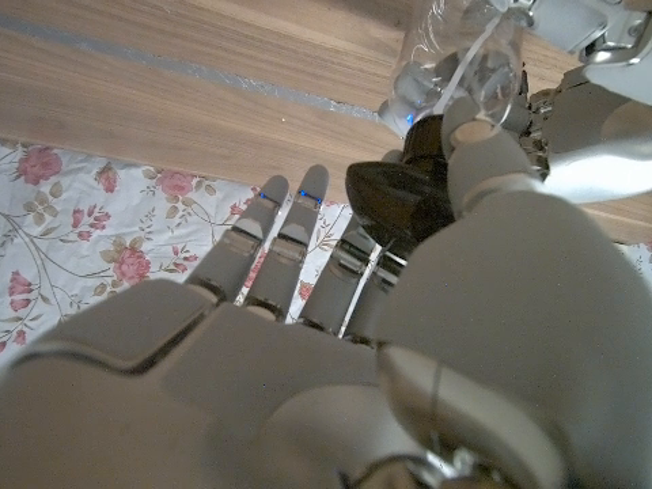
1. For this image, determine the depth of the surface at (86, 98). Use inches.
Close to 15.5 inches.
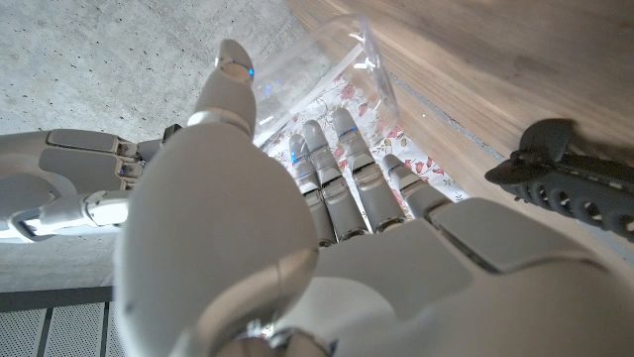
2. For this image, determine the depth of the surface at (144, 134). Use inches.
Close to 29.6 inches.
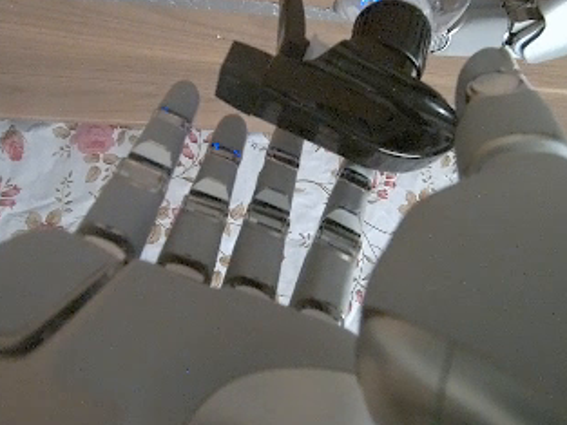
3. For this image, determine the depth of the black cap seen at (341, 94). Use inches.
Close to 6.1 inches.
